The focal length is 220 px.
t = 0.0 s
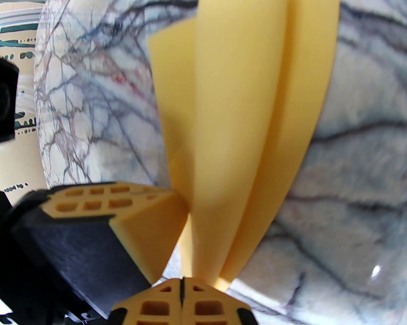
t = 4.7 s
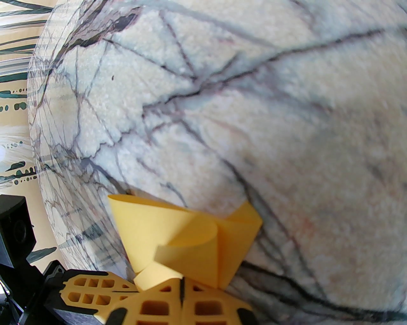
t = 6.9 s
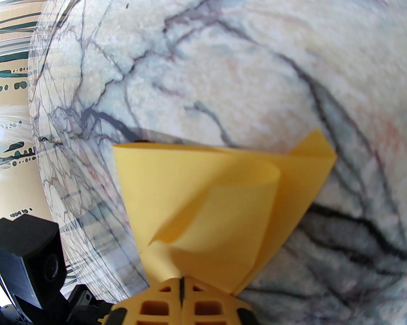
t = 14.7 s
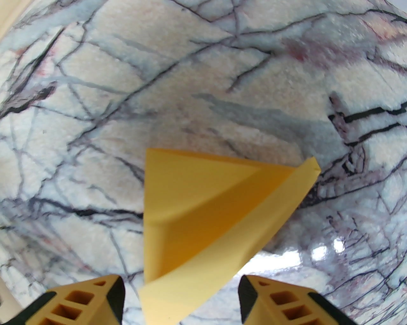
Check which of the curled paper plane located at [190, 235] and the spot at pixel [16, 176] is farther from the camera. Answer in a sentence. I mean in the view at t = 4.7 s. Between the curled paper plane located at [190, 235] and the spot at pixel [16, 176], the more distant from the lens is the spot at pixel [16, 176].
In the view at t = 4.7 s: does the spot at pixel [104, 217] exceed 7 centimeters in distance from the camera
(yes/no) yes
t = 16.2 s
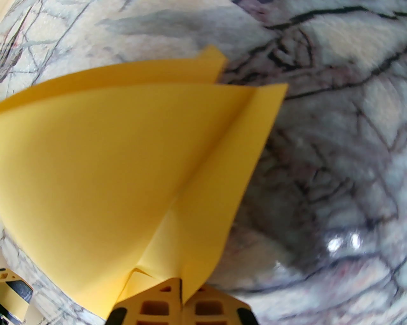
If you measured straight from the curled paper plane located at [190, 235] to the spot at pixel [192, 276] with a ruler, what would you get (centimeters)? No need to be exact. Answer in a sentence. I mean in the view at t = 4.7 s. A string stretched from the curled paper plane located at [190, 235] to the spot at pixel [192, 276] would measure 2 centimeters.
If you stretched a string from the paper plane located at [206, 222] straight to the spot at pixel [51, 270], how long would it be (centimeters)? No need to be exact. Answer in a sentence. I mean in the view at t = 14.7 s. Measured in 3D, the distance from the paper plane located at [206, 222] to the spot at pixel [51, 270] is 20 centimeters.
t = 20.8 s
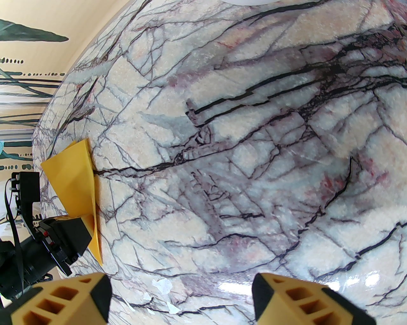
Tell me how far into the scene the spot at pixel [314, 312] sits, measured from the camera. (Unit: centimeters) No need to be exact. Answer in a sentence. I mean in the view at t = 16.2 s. Along the camera's viewing axis, the spot at pixel [314, 312] is 7 centimeters out.
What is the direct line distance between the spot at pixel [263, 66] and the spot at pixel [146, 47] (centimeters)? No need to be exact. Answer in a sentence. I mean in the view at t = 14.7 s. The distance from the spot at pixel [263, 66] to the spot at pixel [146, 47] is 6 centimeters.
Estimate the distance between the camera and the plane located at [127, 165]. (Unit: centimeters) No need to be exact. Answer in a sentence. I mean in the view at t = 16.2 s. From where the picture was taken, the plane located at [127, 165] is about 8 centimeters away.
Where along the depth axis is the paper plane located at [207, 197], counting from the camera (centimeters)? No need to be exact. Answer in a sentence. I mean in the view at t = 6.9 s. In camera coordinates, the paper plane located at [207, 197] has a depth of 7 centimeters.
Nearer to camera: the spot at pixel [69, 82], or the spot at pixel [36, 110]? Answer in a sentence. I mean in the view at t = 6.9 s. Of the spot at pixel [36, 110] and the spot at pixel [69, 82], the one nearer the lens is the spot at pixel [69, 82].
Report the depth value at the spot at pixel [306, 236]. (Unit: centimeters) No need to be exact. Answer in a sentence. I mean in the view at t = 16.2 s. The spot at pixel [306, 236] appears at a camera distance of 7 centimeters.
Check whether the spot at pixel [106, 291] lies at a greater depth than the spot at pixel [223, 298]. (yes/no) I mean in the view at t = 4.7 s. yes
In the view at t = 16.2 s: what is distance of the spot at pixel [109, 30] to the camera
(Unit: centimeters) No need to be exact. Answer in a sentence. The distance from the camera to the spot at pixel [109, 30] is 8 centimeters.
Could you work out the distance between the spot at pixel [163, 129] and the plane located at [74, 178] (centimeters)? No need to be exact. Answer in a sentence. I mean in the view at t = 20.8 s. Measured in 3D, the distance from the spot at pixel [163, 129] to the plane located at [74, 178] is 19 centimeters.
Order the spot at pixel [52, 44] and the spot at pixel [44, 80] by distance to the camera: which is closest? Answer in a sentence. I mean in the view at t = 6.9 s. Comparing the spot at pixel [52, 44] with the spot at pixel [44, 80], the nearer to the camera is the spot at pixel [52, 44].
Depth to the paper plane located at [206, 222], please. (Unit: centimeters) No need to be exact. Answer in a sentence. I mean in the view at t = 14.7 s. The paper plane located at [206, 222] sits 10 centimeters from the camera.
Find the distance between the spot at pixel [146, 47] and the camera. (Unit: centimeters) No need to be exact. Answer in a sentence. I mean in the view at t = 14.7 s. The depth of the spot at pixel [146, 47] is 10 centimeters.
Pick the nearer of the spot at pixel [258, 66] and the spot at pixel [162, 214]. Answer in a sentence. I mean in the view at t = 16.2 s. Looking at the spot at pixel [258, 66] and the spot at pixel [162, 214], the camera sits closer to the spot at pixel [258, 66].
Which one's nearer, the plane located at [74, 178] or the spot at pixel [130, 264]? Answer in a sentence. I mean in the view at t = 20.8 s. Looking at the plane located at [74, 178] and the spot at pixel [130, 264], what sits nearer the lens is the spot at pixel [130, 264].
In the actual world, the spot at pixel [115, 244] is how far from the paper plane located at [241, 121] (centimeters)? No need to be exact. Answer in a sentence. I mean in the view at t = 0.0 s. The 3D distance between the spot at pixel [115, 244] and the paper plane located at [241, 121] comes to 6 centimeters.
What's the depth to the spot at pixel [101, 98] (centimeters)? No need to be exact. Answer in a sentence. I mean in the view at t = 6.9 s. Along the camera's viewing axis, the spot at pixel [101, 98] is 10 centimeters out.
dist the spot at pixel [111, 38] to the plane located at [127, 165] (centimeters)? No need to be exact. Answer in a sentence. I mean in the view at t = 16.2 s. The real-world distance between the spot at pixel [111, 38] and the plane located at [127, 165] is approximately 6 centimeters.
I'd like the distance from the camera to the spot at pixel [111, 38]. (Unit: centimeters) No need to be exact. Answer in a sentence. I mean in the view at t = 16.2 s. Along the camera's viewing axis, the spot at pixel [111, 38] is 8 centimeters out.
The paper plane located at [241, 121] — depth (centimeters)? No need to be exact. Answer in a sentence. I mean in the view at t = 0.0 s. The distance from the camera to the paper plane located at [241, 121] is 7 centimeters.
